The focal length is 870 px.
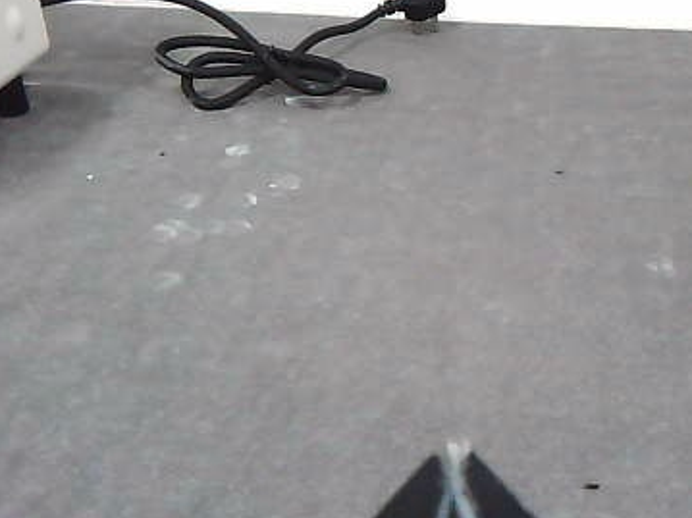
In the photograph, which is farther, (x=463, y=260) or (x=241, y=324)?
(x=463, y=260)

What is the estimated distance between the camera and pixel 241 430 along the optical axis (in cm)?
31.0

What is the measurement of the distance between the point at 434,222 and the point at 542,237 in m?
0.055

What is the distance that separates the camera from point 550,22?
72.0cm

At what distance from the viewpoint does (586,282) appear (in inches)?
15.11

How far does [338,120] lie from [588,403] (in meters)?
0.293

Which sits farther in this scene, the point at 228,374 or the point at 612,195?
the point at 612,195

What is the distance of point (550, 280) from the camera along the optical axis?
0.387m

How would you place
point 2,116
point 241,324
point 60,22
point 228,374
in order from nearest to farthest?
1. point 228,374
2. point 241,324
3. point 2,116
4. point 60,22

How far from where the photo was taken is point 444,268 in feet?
1.306

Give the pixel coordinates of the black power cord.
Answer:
[239, 56]

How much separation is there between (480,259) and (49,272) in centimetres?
19.3

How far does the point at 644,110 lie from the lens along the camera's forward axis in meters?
0.556

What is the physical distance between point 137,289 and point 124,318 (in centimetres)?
2.2

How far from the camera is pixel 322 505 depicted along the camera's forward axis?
0.278 meters

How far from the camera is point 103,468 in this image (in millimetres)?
297

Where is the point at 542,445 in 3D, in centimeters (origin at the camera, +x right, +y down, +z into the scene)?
(6.8, 6.6, 29.6)

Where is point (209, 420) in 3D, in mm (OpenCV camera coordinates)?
(-48, 58, 315)
